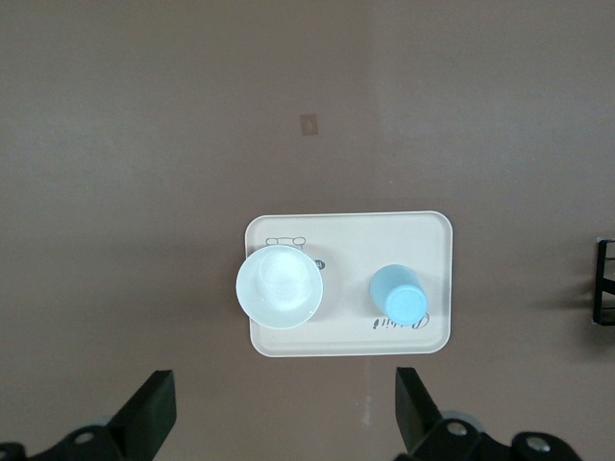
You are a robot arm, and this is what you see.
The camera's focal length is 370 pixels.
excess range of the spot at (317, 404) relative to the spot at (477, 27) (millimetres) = 80
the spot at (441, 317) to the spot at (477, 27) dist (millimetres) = 422
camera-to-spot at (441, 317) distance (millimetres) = 571
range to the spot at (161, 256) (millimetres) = 566
